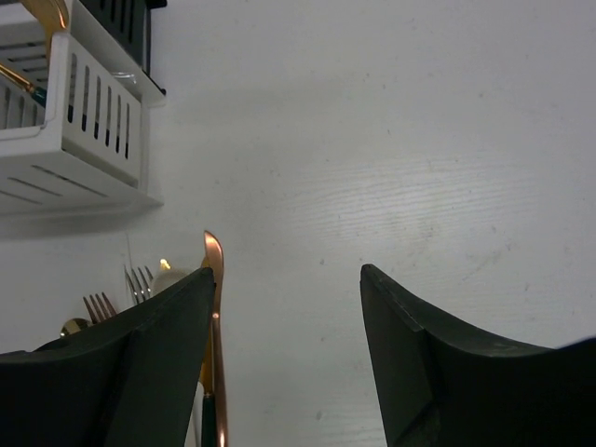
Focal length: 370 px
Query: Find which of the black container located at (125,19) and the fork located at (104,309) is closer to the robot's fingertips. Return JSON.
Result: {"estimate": "fork"}
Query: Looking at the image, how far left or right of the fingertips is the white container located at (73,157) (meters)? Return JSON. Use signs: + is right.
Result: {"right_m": -0.134}
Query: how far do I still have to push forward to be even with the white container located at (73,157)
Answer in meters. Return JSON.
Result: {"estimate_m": 0.096}
